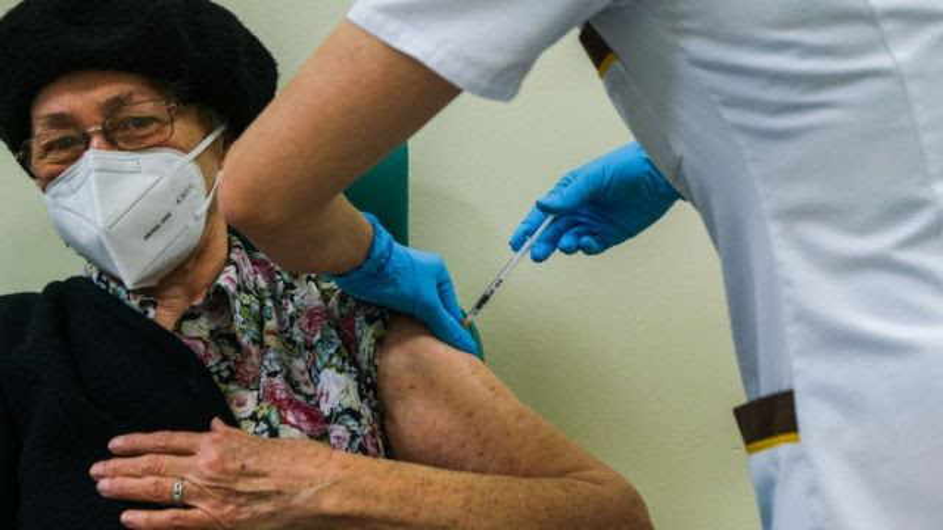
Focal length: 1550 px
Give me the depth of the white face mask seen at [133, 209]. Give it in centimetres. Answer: Approximately 120.1 centimetres.
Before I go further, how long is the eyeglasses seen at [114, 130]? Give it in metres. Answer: Roughly 0.137 metres at its longest.
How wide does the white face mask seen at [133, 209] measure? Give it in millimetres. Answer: About 125 millimetres, judging by the image.
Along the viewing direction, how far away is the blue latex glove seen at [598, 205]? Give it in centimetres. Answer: 125.9 centimetres.
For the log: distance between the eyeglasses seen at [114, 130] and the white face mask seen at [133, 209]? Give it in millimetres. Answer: About 73 millimetres apart.
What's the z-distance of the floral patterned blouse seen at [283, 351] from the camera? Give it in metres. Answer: The floral patterned blouse seen at [283, 351] sits about 1.218 metres away.
